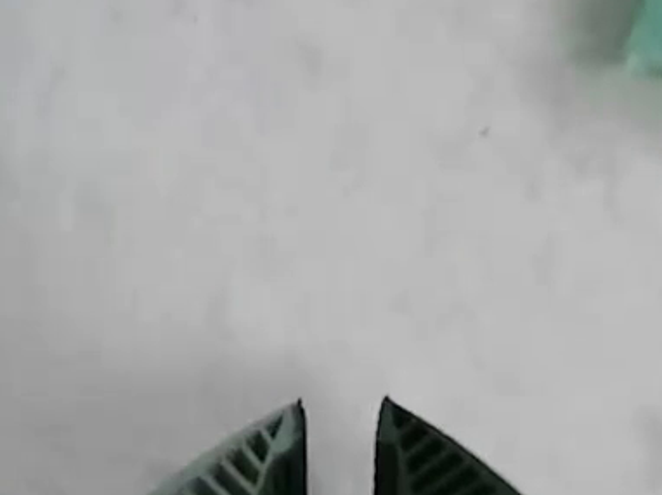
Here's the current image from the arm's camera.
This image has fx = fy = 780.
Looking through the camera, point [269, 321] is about 17 centimetres away.
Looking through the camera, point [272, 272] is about 18 centimetres away.
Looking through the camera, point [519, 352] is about 17 centimetres away.
